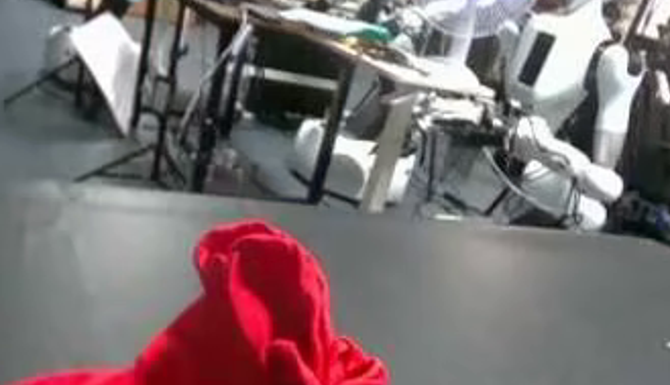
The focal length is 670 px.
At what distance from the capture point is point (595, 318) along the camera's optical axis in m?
0.634

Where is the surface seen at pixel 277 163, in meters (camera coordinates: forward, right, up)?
(3.326, -0.285, 0.135)

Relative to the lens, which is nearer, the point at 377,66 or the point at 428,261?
the point at 428,261

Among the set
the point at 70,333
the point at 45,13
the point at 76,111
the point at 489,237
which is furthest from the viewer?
the point at 45,13

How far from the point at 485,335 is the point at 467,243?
18.9 centimetres

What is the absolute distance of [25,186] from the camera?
21.71 inches

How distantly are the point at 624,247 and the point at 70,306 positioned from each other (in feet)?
2.271

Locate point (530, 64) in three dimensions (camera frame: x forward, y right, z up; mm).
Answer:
(2098, 590, 383)

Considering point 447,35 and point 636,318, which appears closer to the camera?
point 636,318

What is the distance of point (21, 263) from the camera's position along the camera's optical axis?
44.3 cm

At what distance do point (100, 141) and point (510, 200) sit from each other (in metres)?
1.779

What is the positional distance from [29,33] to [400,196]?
9.472ft

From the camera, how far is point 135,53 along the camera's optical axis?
3.386 meters

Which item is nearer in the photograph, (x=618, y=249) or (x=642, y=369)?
(x=642, y=369)

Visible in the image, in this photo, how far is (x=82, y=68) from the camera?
11.025 feet

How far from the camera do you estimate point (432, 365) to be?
0.476 m

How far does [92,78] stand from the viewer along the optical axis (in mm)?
3029

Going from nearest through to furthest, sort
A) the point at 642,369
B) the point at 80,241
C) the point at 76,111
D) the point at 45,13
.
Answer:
the point at 80,241 < the point at 642,369 < the point at 76,111 < the point at 45,13

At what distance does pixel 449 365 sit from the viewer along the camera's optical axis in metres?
0.481

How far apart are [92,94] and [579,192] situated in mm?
2521

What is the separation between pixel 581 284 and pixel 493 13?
1160 mm

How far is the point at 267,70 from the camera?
408.1cm

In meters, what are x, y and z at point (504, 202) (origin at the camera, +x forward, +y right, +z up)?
(2.635, 0.651, -0.045)
